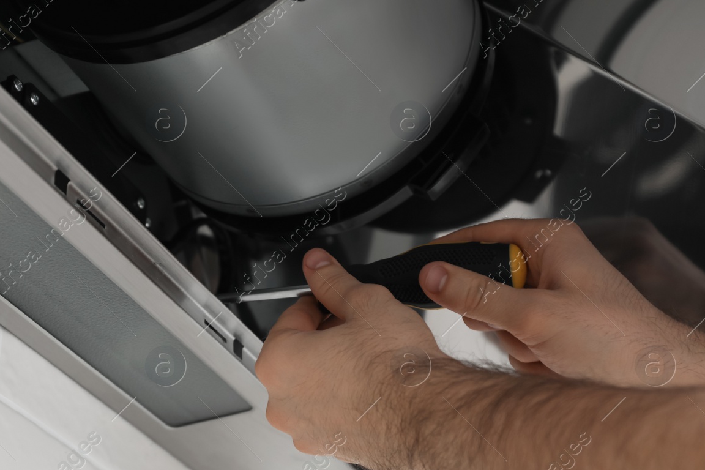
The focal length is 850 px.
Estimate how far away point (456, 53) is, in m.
0.524
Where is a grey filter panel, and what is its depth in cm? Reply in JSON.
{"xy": [48, 278], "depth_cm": 50.2}
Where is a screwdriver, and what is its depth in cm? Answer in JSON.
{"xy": [410, 268], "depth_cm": 51.1}
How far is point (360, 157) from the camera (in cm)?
51.7
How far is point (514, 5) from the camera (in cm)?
55.2
